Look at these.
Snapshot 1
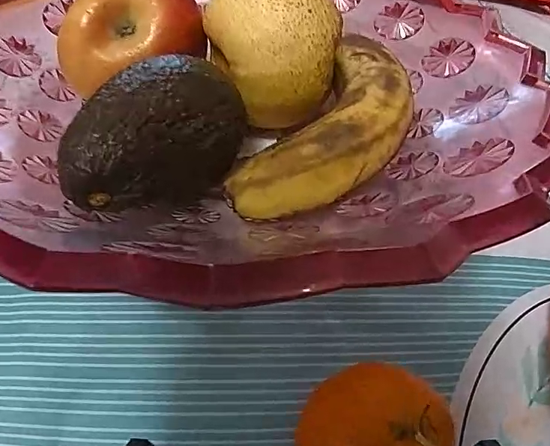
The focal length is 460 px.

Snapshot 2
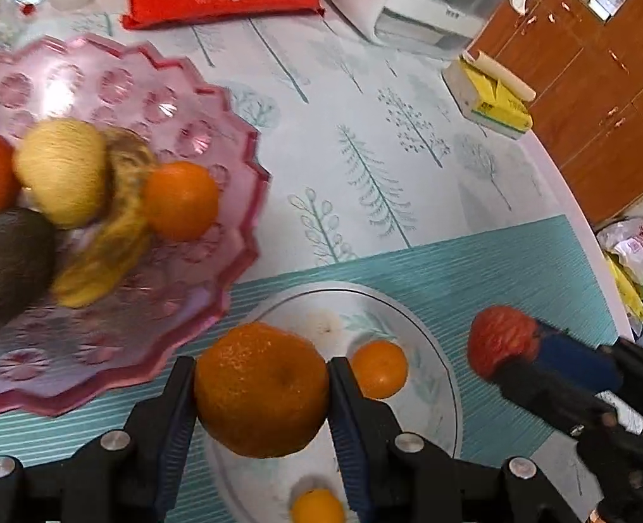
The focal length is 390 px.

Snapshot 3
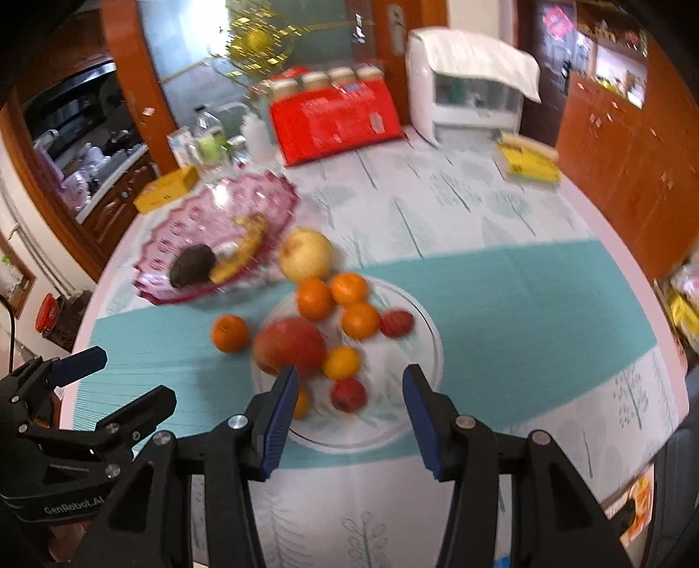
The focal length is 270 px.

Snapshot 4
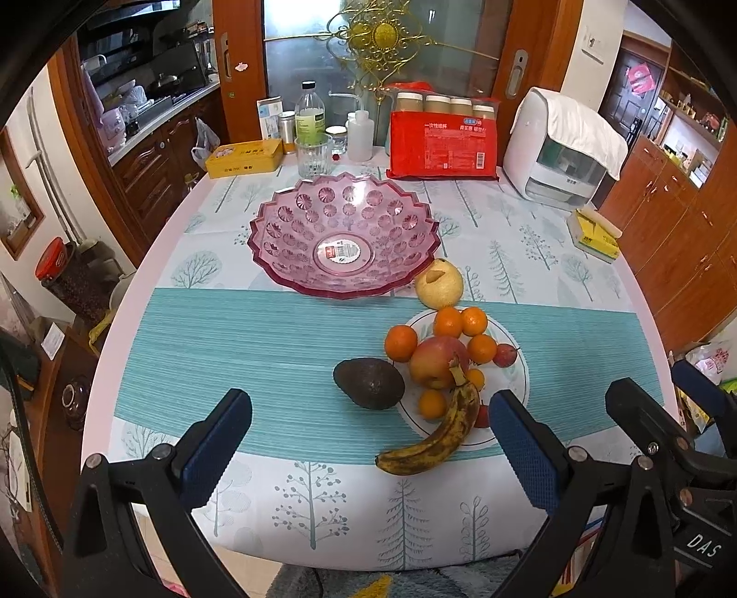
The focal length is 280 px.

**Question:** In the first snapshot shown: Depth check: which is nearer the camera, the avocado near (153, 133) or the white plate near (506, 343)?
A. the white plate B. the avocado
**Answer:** B

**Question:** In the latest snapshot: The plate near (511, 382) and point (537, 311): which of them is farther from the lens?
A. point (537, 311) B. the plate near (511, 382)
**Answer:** A

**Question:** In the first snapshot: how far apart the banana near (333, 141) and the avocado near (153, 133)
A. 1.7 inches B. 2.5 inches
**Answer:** B

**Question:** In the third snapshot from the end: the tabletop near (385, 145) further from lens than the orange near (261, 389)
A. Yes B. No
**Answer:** A

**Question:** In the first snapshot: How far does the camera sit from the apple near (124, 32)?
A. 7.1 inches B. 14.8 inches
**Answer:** A

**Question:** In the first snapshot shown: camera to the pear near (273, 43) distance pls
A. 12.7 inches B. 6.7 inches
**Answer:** B

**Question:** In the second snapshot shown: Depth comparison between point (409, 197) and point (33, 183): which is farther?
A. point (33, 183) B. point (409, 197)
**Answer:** B

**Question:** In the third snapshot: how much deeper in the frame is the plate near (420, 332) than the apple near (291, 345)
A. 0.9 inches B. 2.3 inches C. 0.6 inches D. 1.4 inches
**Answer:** B

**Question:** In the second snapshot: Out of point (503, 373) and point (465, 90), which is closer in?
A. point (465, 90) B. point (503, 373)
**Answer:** B

